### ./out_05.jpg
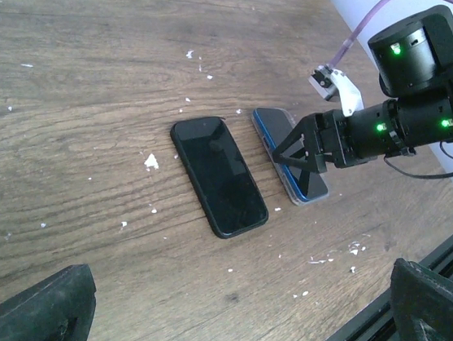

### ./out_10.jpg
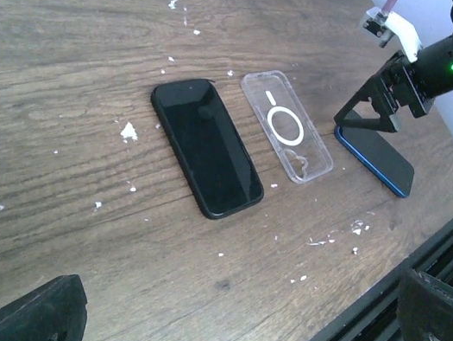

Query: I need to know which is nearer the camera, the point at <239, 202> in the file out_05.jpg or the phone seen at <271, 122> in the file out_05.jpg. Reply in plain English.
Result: Of the point at <239, 202> in the file out_05.jpg and the phone seen at <271, 122> in the file out_05.jpg, the shallower in depth is the point at <239, 202> in the file out_05.jpg.
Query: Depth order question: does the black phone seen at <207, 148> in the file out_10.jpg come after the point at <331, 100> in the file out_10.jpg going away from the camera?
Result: no
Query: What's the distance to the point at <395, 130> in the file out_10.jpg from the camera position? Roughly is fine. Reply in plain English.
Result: The picture puts the point at <395, 130> in the file out_10.jpg at a depth of 372 millimetres.
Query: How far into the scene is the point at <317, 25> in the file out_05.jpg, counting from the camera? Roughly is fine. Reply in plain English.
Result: The range from the camera to the point at <317, 25> in the file out_05.jpg is 696 millimetres.
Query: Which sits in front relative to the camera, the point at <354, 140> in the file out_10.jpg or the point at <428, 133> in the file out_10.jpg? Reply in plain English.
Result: Between the point at <354, 140> in the file out_10.jpg and the point at <428, 133> in the file out_10.jpg, the one that comes first in depth is the point at <354, 140> in the file out_10.jpg.
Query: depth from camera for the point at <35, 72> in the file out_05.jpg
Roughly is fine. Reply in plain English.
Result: From the lens, the point at <35, 72> in the file out_05.jpg is about 349 millimetres away.
